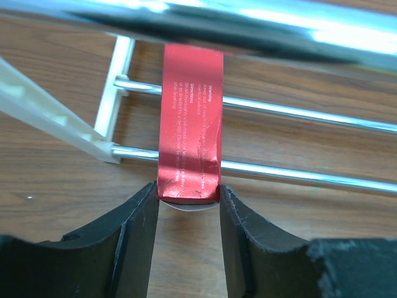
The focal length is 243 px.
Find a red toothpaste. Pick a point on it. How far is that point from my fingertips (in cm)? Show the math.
Where the fingertips would meet: pixel (189, 191), depth ≈ 14.8 cm
Red toothpaste: pixel (189, 118), depth ≈ 15.0 cm
Forward = object depth - fingertip depth = 15.0 - 14.8 = 0.2 cm
Right of the fingertips ≈ 0.0 cm
Down from the fingertips ≈ -4.5 cm
Straight-line distance = √(forward² + right² + down²) = √(0.2² + 0.0² + (-4.5)²) = 4.5 cm
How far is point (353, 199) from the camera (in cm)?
22.5
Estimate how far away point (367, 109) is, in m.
0.24
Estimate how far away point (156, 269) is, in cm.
10.5
